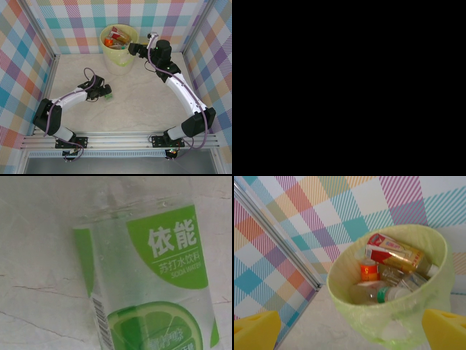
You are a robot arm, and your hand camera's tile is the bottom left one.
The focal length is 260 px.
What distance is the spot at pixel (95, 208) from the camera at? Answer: 4.4 inches.
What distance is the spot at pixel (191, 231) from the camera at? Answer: 4.6 inches.
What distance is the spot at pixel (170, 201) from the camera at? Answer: 4.5 inches.
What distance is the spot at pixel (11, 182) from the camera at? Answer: 5.5 inches.
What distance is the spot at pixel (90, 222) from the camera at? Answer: 4.4 inches.
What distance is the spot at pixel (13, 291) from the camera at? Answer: 5.8 inches.
